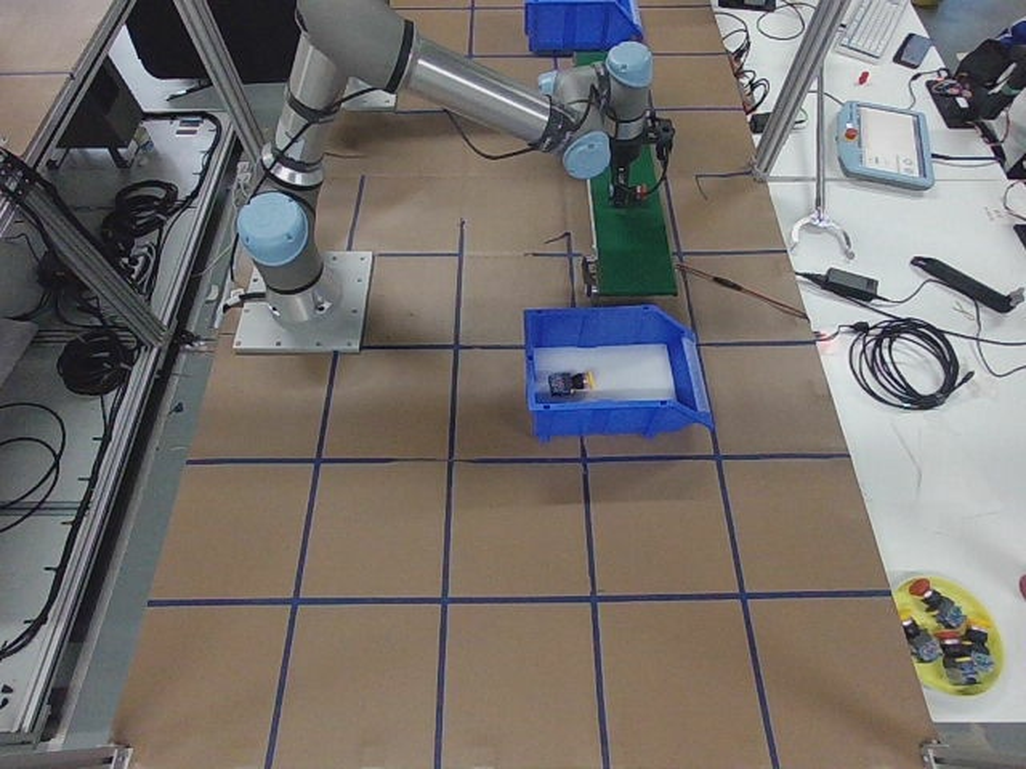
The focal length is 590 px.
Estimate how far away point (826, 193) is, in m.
1.466
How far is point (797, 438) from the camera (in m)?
1.074
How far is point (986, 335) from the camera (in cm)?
126.6
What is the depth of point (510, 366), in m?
1.154
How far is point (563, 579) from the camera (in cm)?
95.8
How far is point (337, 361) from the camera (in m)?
1.165
